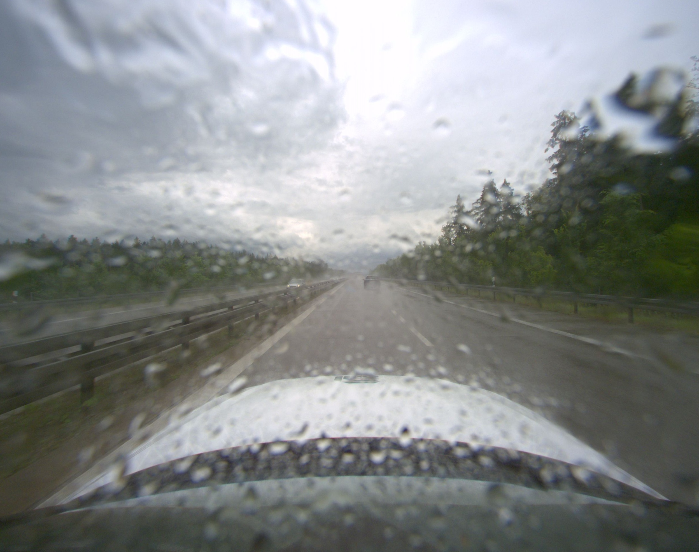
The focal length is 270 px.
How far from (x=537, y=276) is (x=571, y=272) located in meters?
2.49

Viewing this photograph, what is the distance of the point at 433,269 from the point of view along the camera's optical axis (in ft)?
126

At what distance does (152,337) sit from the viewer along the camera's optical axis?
4.16 metres

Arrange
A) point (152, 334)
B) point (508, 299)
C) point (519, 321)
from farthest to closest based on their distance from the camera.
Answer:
point (508, 299) → point (519, 321) → point (152, 334)

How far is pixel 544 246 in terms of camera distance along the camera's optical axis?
56.1 feet

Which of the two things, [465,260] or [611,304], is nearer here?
[611,304]

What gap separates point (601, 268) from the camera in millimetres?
12116

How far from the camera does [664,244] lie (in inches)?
421

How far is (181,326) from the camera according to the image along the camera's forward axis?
19.1ft

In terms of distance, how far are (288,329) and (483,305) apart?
1305 cm

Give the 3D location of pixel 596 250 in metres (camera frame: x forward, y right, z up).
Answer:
(12.79, 11.76, 1.23)

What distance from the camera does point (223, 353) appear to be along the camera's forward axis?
18.4 feet

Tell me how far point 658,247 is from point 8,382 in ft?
59.0

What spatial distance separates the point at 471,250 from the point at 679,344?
22.6 m

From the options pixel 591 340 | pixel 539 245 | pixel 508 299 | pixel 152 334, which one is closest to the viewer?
pixel 152 334

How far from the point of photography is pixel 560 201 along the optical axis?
33676mm

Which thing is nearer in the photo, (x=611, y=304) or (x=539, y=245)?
(x=611, y=304)

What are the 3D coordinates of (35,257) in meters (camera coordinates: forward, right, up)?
(9.01, -10.27, 0.59)

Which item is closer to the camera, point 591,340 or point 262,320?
point 591,340

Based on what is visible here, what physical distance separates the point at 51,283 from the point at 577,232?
75.1 feet

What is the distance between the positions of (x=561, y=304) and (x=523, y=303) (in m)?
1.81

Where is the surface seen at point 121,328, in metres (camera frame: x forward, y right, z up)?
(3.89, -3.22, -0.73)

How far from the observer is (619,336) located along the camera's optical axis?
6.33 m
